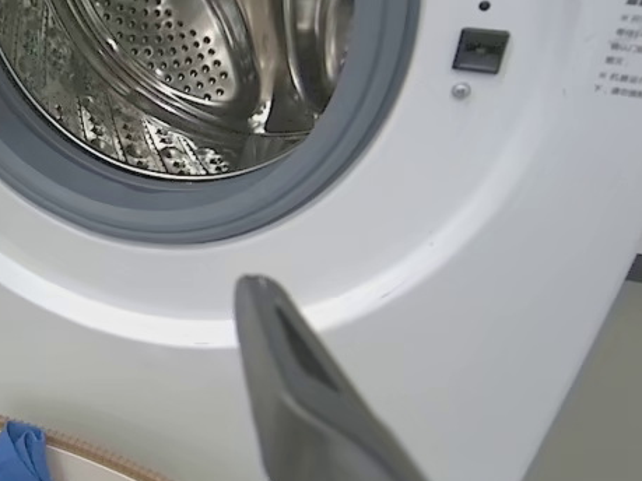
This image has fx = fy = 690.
Q1. From the camera's point of view, which is nearer: point (213, 16) or the machine located at (525, 249)?
A1. The machine located at (525, 249).

Q2. How far is it from point (522, 165) over to the machine located at (525, 249)?
A2. About 5.1 cm.

Q3. What distance separates point (381, 39) from the camera?
A3. About 40.0 cm.

Q4. How far does point (522, 165) lie from the point of view of this shot?
A4. About 40.9 cm.

Q5. Estimate depth: point (575, 231).
A5. About 42.3 cm.

